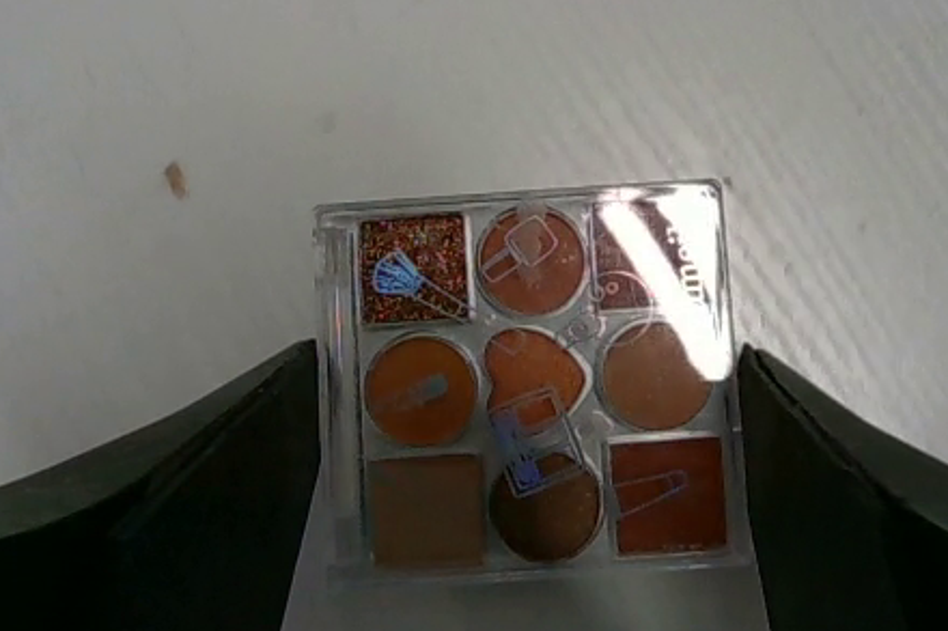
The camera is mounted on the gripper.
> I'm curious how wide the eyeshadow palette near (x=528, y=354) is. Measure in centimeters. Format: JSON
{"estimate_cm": 6.8}
